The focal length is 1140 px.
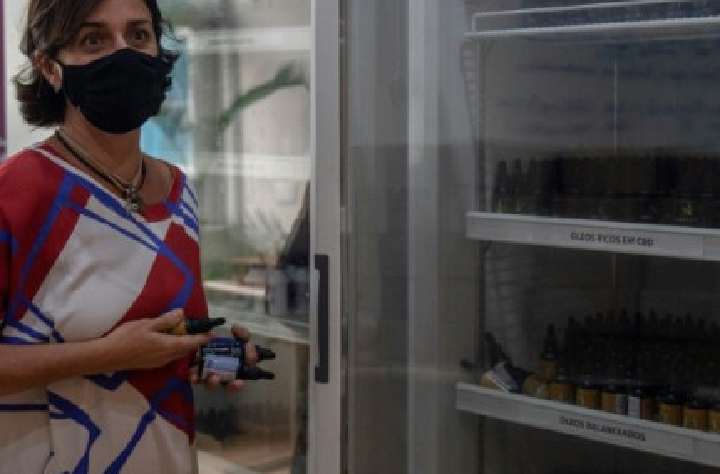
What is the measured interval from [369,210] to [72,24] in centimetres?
66

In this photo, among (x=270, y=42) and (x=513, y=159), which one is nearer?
(x=513, y=159)

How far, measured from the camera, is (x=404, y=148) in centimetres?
225

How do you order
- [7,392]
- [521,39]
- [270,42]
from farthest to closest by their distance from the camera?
[270,42] → [521,39] → [7,392]

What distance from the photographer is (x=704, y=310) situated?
6.75ft

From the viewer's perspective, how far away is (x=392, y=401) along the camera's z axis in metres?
2.29

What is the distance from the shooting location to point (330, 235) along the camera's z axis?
6.94ft

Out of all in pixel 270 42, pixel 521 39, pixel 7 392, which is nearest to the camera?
pixel 7 392

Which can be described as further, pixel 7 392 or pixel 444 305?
pixel 444 305

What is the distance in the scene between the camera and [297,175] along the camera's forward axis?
2796 millimetres

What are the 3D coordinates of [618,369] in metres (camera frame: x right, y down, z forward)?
(0.48, 0.24, 2.14)

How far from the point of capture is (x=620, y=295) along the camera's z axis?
7.19 feet

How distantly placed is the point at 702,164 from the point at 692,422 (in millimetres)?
437

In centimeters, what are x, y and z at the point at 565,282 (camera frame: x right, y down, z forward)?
(40, 9, 226)

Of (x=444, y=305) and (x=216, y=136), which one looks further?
(x=216, y=136)

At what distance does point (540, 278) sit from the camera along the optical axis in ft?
7.46

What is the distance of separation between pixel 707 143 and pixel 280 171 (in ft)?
3.78

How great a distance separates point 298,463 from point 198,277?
822 mm

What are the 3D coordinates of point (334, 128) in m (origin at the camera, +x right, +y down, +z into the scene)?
(-0.05, -0.20, 2.10)

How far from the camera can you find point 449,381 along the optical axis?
7.50ft

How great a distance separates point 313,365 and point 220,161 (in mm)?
911

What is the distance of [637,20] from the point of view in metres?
1.98

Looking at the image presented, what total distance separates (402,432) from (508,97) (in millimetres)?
701
